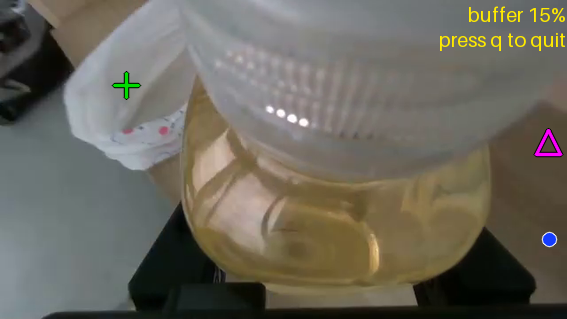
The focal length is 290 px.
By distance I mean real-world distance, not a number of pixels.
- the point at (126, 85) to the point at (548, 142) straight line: 582 millimetres
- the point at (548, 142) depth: 339 millimetres
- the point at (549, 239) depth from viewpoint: 299 millimetres
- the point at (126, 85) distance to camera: 456 millimetres
